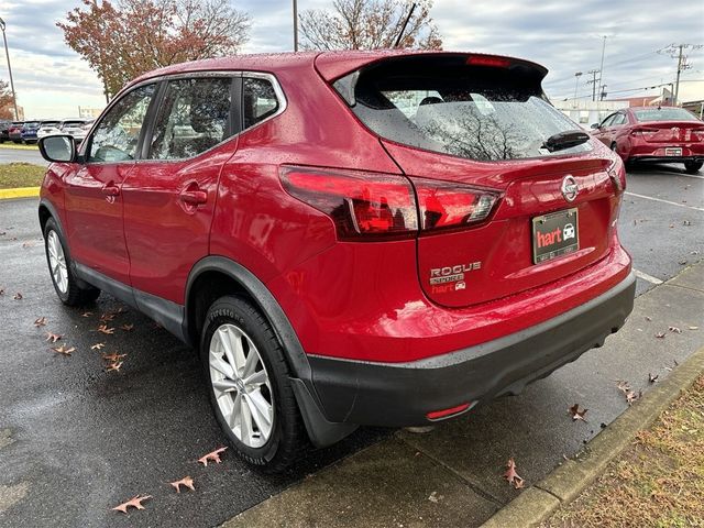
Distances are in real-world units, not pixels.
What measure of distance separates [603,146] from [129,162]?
8.45 feet

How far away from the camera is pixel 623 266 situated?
2727 millimetres

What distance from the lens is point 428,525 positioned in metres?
2.20

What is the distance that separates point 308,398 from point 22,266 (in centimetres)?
507

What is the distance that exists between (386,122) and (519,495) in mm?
1580

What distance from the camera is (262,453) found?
8.02 feet

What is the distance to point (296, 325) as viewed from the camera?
210 centimetres

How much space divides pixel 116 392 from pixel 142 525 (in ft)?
4.03

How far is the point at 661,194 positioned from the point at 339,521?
10.3 m

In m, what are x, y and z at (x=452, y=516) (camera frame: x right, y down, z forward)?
(0.40, 1.01, 2.25)

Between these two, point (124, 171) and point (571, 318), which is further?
point (124, 171)

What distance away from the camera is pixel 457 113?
2230 mm

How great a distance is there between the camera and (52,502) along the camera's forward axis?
234 cm

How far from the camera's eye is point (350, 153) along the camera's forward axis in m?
2.00

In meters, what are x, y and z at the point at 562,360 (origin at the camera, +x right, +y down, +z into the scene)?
(0.87, 0.40, 2.33)

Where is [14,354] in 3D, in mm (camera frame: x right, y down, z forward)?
(-2254, 607, 3771)

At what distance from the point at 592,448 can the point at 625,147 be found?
1204 cm

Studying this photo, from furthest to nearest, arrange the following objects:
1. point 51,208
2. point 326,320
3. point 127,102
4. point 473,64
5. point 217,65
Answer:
1. point 51,208
2. point 127,102
3. point 217,65
4. point 473,64
5. point 326,320

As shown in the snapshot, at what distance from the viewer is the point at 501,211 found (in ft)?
6.63

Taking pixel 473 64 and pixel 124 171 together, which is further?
pixel 124 171

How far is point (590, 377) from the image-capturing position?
342cm

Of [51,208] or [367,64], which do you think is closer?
[367,64]

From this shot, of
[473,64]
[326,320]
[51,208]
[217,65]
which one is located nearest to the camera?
[326,320]
